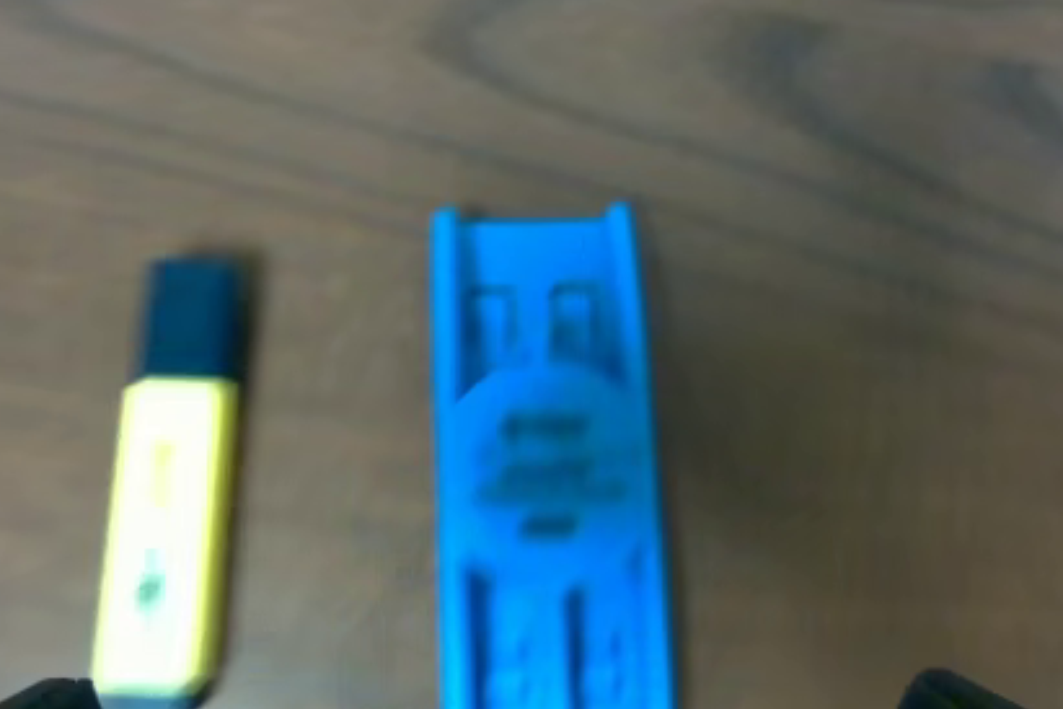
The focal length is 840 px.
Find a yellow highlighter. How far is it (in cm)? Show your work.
Pixel: (177, 430)
Edges: (115, 481), (228, 493)
Apparent size = sqrt((228 - 115)**2 + (493 - 481)**2) = 114 px
Physical size ~ 2.8 cm
Depth = focal length * physical size / apparent size = 840 * 2.8 / 114 = 20.6 cm
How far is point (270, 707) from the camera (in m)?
0.216
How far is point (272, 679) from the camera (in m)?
0.218
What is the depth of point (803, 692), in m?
0.220
